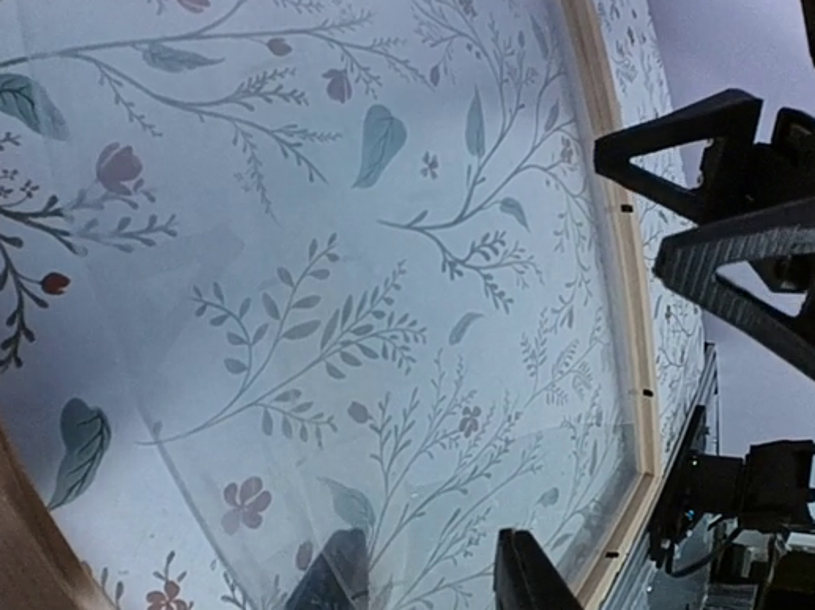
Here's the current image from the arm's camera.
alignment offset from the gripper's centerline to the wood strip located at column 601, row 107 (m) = 0.10 right, 0.05 up
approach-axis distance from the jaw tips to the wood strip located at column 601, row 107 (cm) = 25
